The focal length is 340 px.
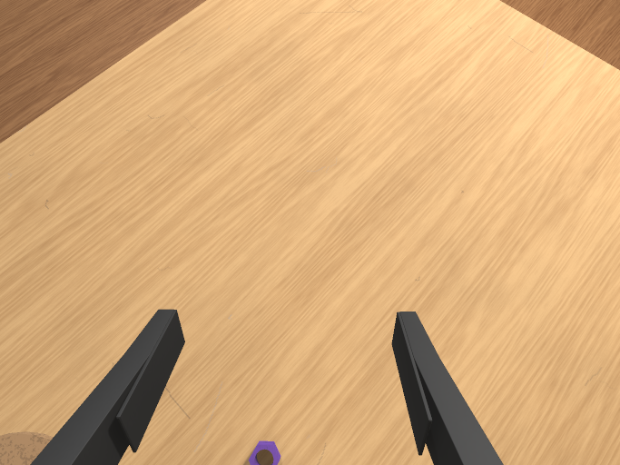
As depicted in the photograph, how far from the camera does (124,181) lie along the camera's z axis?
21.6 cm

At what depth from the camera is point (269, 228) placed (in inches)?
8.05

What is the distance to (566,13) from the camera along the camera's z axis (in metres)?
1.247

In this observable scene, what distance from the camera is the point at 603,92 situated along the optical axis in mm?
234

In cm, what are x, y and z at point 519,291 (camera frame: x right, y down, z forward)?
(12.0, 3.3, 19.0)

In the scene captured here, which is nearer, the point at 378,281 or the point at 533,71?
the point at 378,281

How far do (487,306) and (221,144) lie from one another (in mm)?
191

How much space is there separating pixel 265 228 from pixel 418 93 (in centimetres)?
14.4

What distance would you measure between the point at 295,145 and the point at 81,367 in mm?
176

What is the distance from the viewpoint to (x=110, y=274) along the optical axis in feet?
0.645

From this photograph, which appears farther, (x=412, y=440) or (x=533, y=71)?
(x=533, y=71)

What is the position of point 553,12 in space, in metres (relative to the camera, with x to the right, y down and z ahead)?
(0.913, -0.826, 1.249)

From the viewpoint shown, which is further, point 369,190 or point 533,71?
point 533,71

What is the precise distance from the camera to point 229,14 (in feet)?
0.862

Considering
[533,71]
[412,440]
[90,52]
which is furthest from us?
[90,52]

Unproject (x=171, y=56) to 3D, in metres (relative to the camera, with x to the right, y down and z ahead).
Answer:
(-0.102, -0.129, 0.249)

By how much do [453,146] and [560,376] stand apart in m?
0.146

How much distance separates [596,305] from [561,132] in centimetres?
11.5

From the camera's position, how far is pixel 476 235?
7.92 inches

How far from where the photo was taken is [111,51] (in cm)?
121.0

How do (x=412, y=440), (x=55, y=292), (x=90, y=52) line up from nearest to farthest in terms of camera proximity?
(x=412, y=440) < (x=55, y=292) < (x=90, y=52)

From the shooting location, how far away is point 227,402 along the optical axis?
0.569 ft

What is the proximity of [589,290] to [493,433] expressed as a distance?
0.099 m
